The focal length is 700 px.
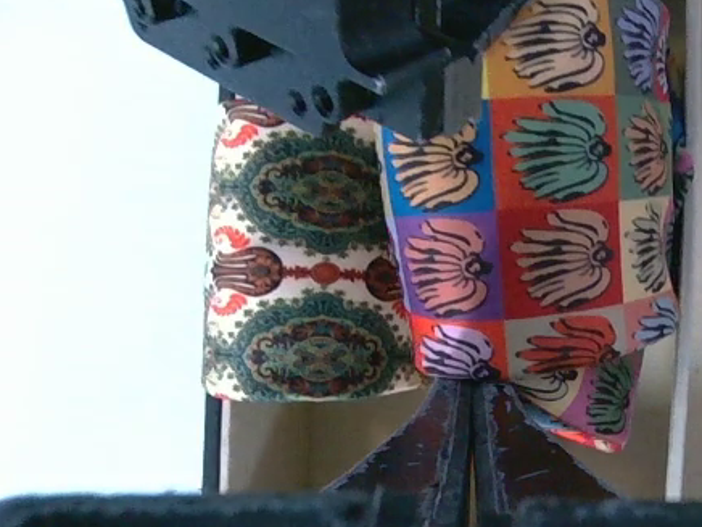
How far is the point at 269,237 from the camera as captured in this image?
0.16 metres

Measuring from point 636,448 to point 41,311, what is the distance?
0.746ft

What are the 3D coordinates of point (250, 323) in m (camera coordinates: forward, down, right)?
(0.162, 0.014, -0.022)

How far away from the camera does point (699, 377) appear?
0.589 ft

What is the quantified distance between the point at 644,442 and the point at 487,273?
0.10 m

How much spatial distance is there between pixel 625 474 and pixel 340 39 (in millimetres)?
162

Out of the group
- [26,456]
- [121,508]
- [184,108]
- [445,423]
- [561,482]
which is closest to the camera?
[121,508]

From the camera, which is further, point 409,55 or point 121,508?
point 409,55

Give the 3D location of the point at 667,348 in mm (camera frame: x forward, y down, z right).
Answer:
(185, 24, 90)

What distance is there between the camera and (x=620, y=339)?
0.12 meters

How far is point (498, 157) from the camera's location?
0.12 metres

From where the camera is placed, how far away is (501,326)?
123 mm

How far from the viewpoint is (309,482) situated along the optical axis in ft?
0.75

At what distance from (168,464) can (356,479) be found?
19.1 cm

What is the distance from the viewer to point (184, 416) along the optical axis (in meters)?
0.26

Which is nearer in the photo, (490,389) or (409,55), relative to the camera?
(409,55)

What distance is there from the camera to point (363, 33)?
78mm

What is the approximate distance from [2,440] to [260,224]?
19.4 centimetres

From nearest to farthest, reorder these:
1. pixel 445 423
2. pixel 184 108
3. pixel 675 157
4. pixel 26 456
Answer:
1. pixel 445 423
2. pixel 675 157
3. pixel 184 108
4. pixel 26 456

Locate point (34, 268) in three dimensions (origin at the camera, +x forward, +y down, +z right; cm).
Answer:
(29.4, 0.2, -12.1)

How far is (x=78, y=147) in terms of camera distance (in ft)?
0.94

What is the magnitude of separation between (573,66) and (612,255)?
35mm

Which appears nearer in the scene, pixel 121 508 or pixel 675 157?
pixel 121 508
